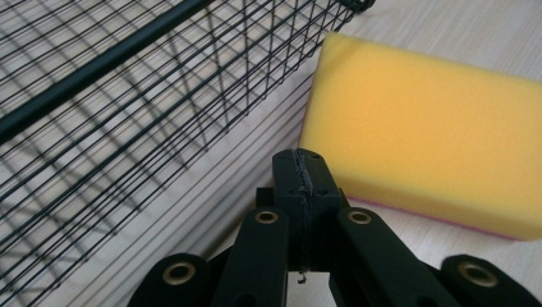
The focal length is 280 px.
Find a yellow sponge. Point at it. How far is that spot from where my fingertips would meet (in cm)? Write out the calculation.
Where the fingertips would meet: at (296, 169), depth ≈ 11.2 cm
Yellow sponge: at (422, 128), depth ≈ 11.8 cm
Ahead = object depth − fingertip depth = 11.8 − 11.2 = 0.6 cm
Right of the fingertips ≈ 5.5 cm
Down from the fingertips ≈ -1.7 cm
Straight-line distance = √(ahead² + right² + down²) = √(0.6² + 5.5² + (-1.7)²) = 5.8 cm
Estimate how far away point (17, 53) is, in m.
0.15
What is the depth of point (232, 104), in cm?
14.3
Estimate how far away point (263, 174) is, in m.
0.13
